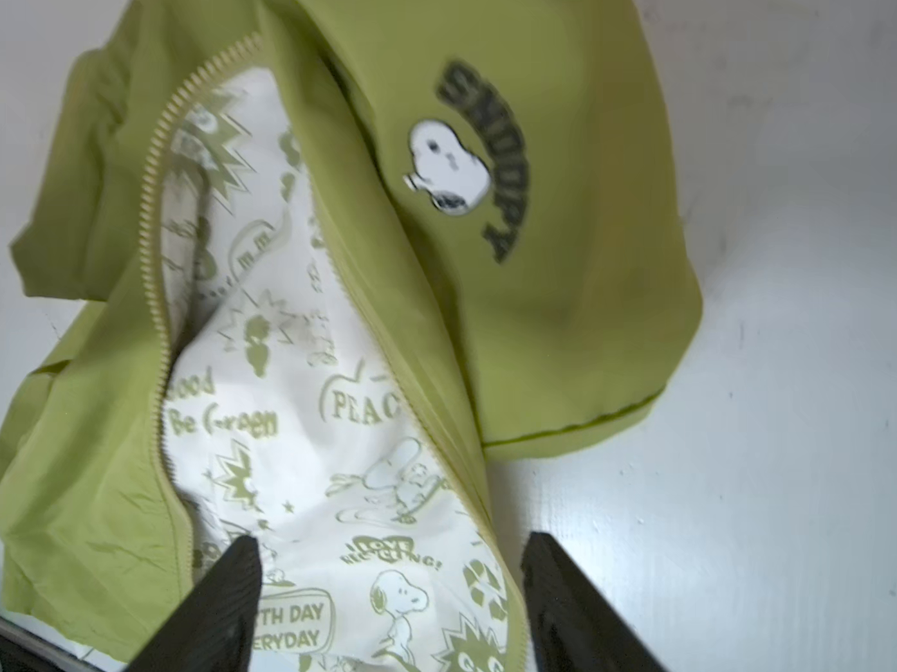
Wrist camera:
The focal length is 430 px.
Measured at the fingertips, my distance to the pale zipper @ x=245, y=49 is 7 inches.
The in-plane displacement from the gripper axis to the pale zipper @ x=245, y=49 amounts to 2 inches left and 4 inches up.
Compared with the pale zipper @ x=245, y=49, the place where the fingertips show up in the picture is lower.
